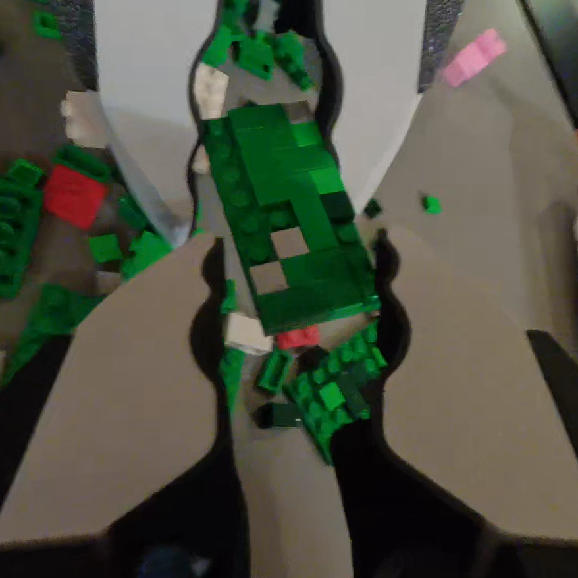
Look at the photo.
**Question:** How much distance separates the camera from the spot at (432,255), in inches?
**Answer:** 4.5 in

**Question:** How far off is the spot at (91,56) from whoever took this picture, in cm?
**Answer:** 12.0 cm

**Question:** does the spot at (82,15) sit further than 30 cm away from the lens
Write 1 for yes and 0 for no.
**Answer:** 0

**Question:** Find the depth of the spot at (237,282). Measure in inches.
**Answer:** 7.4 in

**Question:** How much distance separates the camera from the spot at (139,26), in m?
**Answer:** 0.118 m

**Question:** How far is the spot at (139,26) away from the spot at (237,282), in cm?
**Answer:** 9.1 cm

